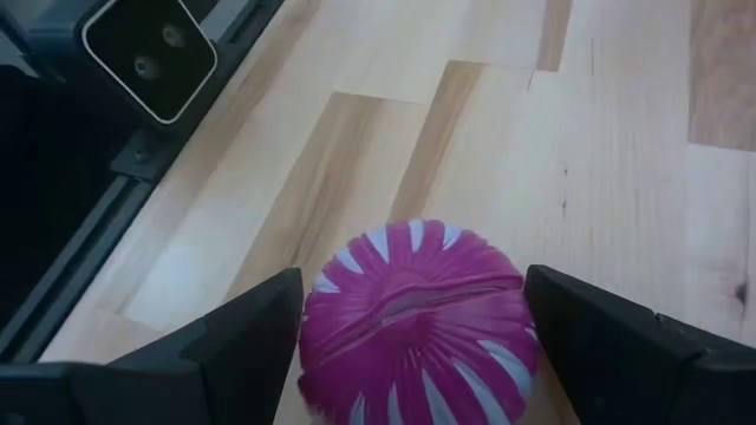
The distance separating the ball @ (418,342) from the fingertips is 2.6 centimetres.
